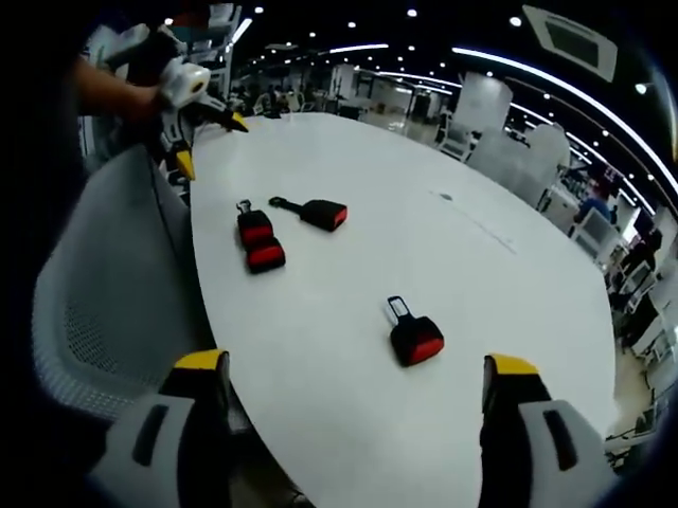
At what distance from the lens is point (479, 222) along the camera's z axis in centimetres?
50.3

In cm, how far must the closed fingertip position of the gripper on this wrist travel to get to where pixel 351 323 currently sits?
12.7

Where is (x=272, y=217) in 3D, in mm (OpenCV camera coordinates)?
(-131, -75, 382)

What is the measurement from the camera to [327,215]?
1.164 feet

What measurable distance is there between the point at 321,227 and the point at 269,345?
21.8cm

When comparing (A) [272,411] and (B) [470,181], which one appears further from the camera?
(B) [470,181]

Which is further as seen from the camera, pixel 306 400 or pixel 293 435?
pixel 306 400

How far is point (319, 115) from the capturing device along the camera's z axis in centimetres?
152.4

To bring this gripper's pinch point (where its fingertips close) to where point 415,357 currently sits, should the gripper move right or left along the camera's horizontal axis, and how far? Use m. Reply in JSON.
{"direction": "right", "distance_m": 0.068}

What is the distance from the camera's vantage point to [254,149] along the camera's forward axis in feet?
2.265

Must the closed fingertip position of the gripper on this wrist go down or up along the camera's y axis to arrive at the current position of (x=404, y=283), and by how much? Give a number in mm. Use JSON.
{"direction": "up", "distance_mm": 28}

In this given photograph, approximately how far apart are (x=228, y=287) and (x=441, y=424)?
29.8 centimetres

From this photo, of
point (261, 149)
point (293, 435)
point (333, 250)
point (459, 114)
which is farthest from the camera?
point (459, 114)

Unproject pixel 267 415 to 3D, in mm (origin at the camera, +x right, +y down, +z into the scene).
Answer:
(-73, 145, 161)

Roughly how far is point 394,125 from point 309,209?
5.661m

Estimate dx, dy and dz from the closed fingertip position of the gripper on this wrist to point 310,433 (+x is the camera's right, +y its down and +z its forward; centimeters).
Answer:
(-3.6, 9.6, 3.0)

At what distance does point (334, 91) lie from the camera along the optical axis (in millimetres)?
4703

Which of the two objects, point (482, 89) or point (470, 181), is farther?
point (482, 89)

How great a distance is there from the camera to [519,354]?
23.4 cm

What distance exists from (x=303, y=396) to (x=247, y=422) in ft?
0.208

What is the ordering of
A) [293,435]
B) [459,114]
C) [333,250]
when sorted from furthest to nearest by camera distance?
[459,114]
[333,250]
[293,435]

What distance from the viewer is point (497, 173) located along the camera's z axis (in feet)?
3.095

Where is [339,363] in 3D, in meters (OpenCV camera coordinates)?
(-0.007, 0.107, 0.213)

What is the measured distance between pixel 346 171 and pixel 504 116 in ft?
16.940

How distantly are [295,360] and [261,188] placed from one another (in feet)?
1.272

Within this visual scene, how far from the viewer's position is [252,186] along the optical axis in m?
0.466

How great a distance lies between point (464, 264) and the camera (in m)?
0.363
